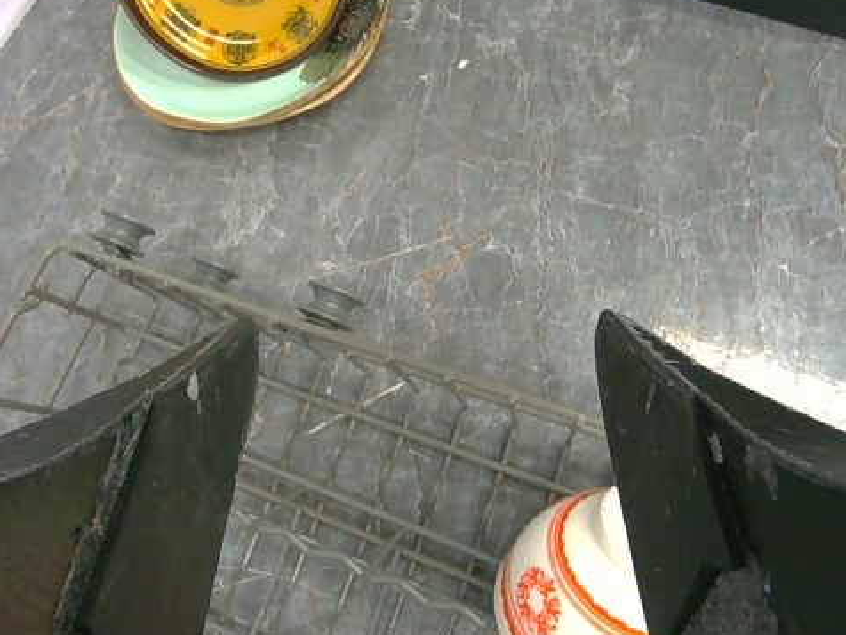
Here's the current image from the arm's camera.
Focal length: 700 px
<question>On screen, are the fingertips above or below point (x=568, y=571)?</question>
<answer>In the photo, the fingertips are above point (x=568, y=571).</answer>
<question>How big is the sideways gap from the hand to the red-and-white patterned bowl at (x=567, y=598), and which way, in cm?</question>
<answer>5.4 cm right to line up with the red-and-white patterned bowl at (x=567, y=598).</answer>
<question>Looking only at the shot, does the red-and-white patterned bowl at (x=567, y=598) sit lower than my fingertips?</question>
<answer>Yes.</answer>
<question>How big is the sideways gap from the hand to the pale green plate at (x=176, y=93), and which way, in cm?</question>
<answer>16.5 cm left to line up with the pale green plate at (x=176, y=93).</answer>
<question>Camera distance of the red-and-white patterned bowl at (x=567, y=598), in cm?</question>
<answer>About 26.7 cm from the camera.</answer>
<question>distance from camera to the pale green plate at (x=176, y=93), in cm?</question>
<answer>The pale green plate at (x=176, y=93) sits about 45.3 cm away.</answer>
